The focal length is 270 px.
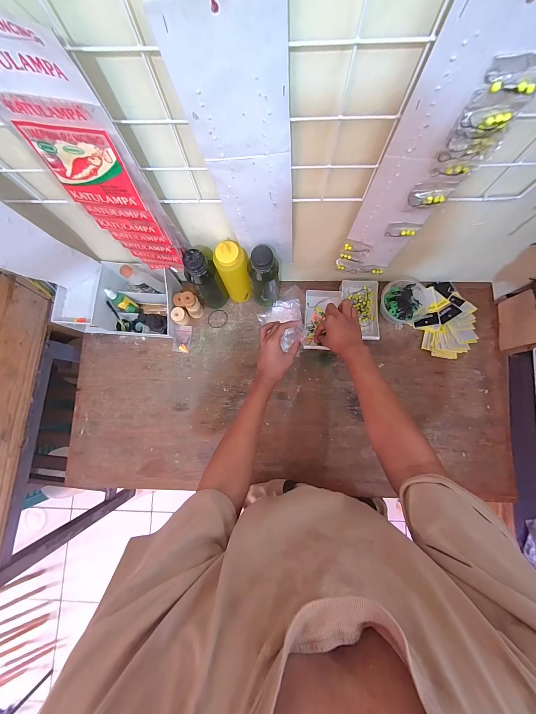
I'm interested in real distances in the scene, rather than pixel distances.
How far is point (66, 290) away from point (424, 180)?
689 mm

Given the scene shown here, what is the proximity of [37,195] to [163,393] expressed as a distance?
1.356 feet

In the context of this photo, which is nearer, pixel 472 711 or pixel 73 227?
pixel 472 711

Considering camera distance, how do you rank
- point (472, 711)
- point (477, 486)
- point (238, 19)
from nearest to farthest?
point (472, 711) < point (238, 19) < point (477, 486)

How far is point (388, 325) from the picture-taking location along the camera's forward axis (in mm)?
656

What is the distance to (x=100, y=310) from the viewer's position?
1.959 feet

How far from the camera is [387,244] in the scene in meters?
0.467

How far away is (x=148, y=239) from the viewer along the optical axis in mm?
447

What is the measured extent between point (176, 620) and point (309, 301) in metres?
0.590

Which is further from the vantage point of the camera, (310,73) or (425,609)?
(310,73)

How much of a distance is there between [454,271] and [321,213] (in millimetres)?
359

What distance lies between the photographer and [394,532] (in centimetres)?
32.0

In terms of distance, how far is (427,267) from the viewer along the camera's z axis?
1.962 feet

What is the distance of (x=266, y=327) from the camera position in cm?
58.3

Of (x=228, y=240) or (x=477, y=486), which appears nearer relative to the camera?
(x=228, y=240)

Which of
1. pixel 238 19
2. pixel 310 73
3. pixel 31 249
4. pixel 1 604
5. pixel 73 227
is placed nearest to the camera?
pixel 238 19

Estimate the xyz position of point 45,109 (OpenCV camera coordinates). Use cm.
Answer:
(-21.2, -23.6, 26.0)

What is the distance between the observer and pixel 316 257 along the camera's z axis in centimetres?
56.3

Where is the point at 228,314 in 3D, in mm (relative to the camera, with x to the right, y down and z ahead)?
(-96, -103, 667)

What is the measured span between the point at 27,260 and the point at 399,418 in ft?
2.097

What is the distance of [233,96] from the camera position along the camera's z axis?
0.804ft

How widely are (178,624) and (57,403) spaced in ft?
4.250

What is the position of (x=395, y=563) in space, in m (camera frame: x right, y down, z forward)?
(0.121, 0.197, 0.259)
